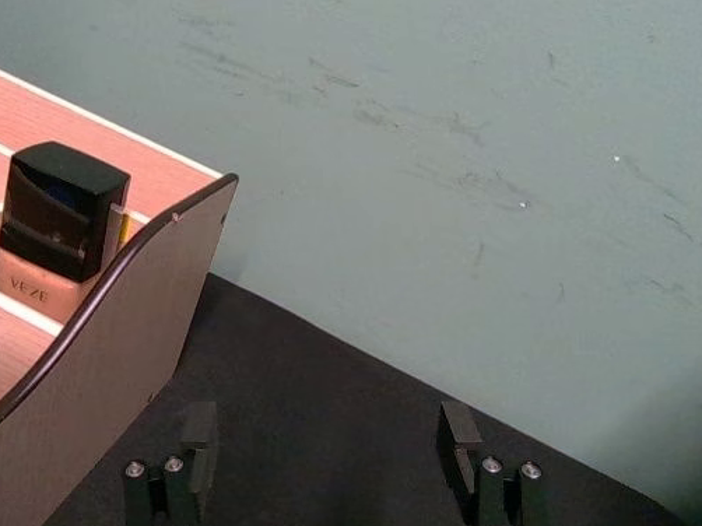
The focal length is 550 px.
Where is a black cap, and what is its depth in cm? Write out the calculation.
Pixel: (62, 192)
Edges: (49, 269), (74, 150)
Size in the image = √((74 - 49)² + (269 - 150)²) = 122 px
Real size ≈ 4.7 cm
Distance from the camera = focal length × real size / size in the image = 550 × 4.7 / 122 = 21.2 cm
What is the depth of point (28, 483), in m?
0.20
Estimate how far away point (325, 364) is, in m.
0.39
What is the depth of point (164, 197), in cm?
28.5
